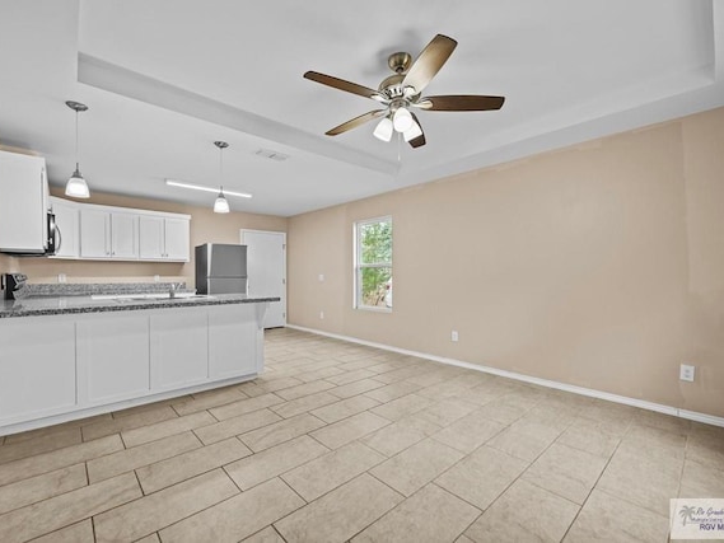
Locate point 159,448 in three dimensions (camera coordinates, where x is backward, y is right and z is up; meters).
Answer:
(-2.27, -1.34, -1.17)

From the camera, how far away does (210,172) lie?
4.21m

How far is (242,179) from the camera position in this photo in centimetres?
455

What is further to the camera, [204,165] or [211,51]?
[204,165]

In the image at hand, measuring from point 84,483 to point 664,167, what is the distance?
4.63 meters

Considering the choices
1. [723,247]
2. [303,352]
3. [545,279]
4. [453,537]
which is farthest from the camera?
[303,352]

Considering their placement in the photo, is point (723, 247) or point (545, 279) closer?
point (723, 247)

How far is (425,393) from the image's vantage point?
11.0ft

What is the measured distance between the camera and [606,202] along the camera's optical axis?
10.5 feet

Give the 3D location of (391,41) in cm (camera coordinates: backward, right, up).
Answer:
(-206, 17, 137)

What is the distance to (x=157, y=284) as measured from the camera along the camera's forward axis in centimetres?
567

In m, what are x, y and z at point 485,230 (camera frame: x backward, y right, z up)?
(-4.10, 1.45, 0.48)

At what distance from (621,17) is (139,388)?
421 cm

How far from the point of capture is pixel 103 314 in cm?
273

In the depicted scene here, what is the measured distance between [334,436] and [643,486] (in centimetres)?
183

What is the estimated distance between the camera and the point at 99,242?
492cm

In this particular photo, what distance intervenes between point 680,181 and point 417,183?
8.89 feet

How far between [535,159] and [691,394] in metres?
2.47

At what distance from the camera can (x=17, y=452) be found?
7.21 feet

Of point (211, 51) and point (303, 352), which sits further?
point (303, 352)

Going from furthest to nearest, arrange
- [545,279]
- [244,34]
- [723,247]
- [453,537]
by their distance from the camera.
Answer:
1. [545,279]
2. [723,247]
3. [244,34]
4. [453,537]

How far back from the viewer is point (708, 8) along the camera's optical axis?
71.8 inches

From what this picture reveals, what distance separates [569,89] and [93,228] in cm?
588
